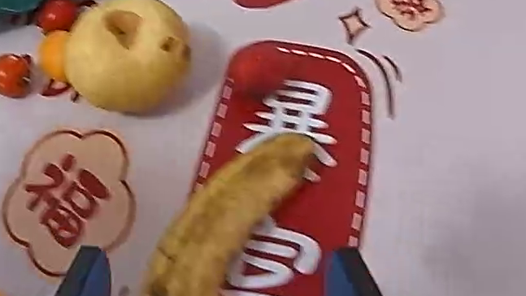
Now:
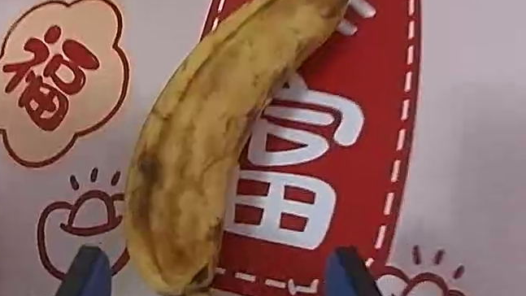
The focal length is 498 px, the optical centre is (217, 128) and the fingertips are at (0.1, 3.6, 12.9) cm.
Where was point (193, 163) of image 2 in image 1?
[191, 292]
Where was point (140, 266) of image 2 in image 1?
out of view
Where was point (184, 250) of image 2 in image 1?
out of view
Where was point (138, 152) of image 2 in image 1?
[148, 280]
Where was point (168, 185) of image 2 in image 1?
out of view
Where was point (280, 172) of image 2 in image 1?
[253, 292]
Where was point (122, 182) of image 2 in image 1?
out of view
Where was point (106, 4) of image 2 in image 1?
[113, 140]
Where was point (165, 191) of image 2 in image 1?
out of view
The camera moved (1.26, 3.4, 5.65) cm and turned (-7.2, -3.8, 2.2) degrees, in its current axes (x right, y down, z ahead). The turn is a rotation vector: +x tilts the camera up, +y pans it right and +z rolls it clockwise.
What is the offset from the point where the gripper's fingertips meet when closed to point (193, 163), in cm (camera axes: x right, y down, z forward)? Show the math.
Same point in image 1: (191, 292)
Lens distortion: too large to triangulate
Depth ~ 16.3 cm
Right of the camera = (x - centre x) * depth / focal length = (193 - 217) * 16.3 / 498 = -0.8 cm
Down from the camera = (y - centre y) * depth / focal length = (163 - 128) * 16.3 / 498 = 1.1 cm
Offset = (right, down, depth) - fingertips = (-0.8, 1.1, 16.3) - (0.1, 3.6, 12.9) = (-0.9, -2.5, 3.4) cm
Between the fingers? no
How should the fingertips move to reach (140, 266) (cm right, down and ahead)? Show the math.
Same point in image 1: out of view, so can't triangulate
Depth ~ 15.8 cm
Right of the camera = (x - centre x) * depth / focal length = (140 - 217) * 15.8 / 498 = -2.4 cm
Down from the camera = (y - centre y) * depth / focal length = (266 - 128) * 15.8 / 498 = 4.4 cm
Offset = (right, down, depth) - fingertips = (-2.4, 4.4, 15.8) - (0.1, 3.6, 12.9) = (-2.5, 0.8, 2.9) cm
Between the fingers? no
